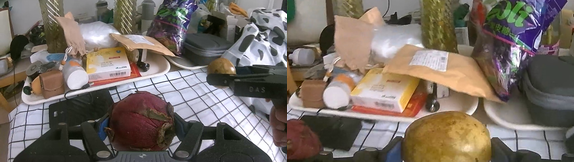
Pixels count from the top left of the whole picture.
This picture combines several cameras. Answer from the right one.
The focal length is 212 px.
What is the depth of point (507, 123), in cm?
30.3
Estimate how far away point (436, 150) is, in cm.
11.2
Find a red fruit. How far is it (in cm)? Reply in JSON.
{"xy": [289, 139], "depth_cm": 14.8}
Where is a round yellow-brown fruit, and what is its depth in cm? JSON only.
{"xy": [447, 147], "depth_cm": 11.2}
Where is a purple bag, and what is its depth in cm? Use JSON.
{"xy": [518, 35], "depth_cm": 31.4}
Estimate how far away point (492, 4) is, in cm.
68.0
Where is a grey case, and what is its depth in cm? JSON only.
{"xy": [571, 85], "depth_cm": 25.8}
